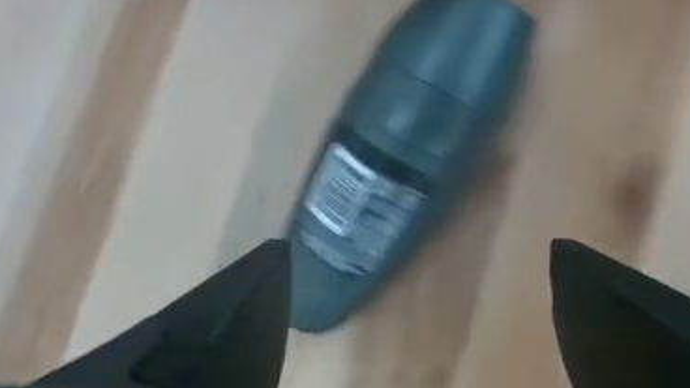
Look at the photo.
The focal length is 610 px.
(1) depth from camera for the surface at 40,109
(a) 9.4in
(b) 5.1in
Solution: a
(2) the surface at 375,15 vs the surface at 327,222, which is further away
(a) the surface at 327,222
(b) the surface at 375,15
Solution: b
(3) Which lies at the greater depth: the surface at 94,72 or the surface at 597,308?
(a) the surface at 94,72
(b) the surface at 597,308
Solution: a
